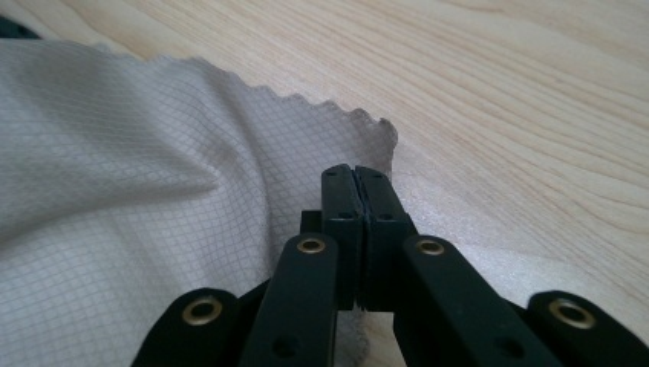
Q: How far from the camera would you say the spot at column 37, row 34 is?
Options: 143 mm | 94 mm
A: 143 mm
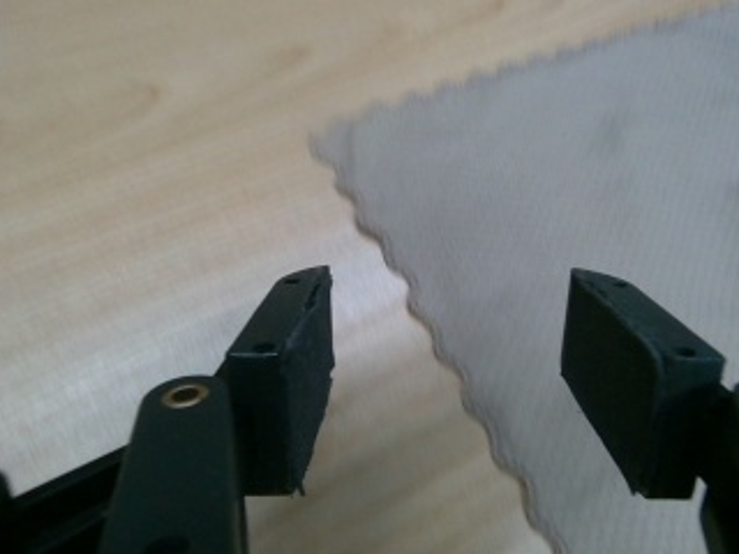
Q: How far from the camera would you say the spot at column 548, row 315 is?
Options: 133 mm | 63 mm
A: 133 mm
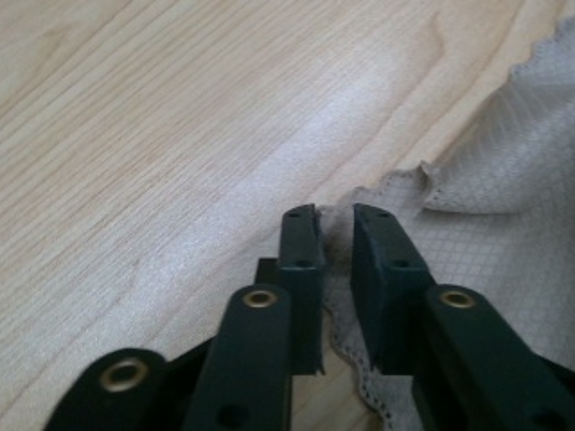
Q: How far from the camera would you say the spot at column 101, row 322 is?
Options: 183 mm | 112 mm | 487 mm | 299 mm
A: 112 mm
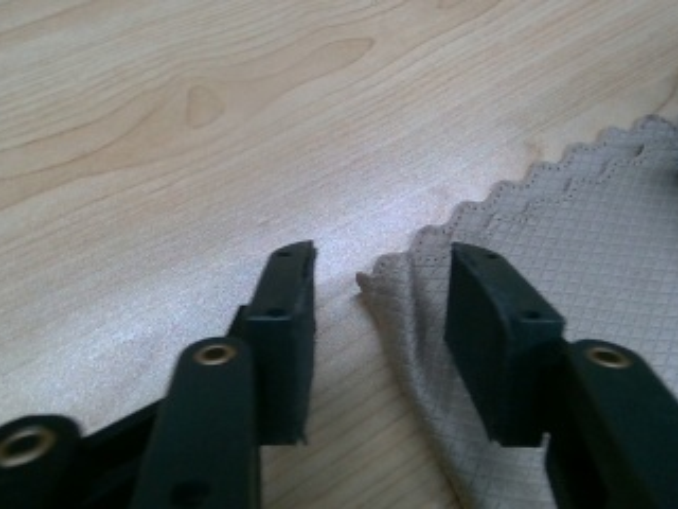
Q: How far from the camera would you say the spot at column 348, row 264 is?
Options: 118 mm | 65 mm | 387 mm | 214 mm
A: 118 mm
